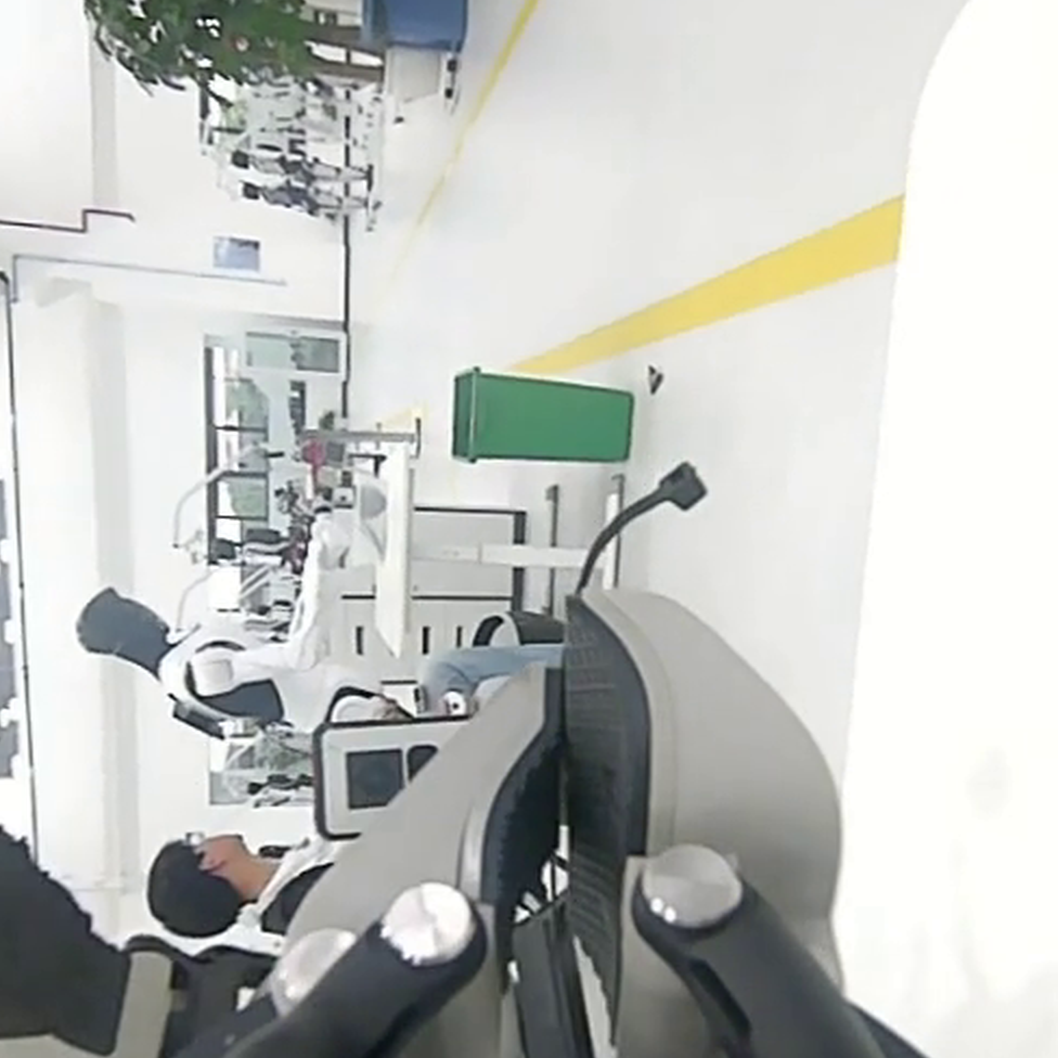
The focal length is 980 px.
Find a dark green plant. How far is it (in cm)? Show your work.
Location: (207, 24)
Endpoints: (94, 32), (326, 32)
Span in the image = 326 - 94 = 232 px
Actual span ≈ 112.6 cm
Distance = focal length * actual span / span in the image = 980 * 112.6 / 232 = 475.6 cm
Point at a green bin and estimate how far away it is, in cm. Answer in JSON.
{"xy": [506, 415], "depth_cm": 252.4}
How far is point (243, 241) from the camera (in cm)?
681.6
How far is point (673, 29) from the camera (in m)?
2.400
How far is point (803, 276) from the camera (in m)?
1.799
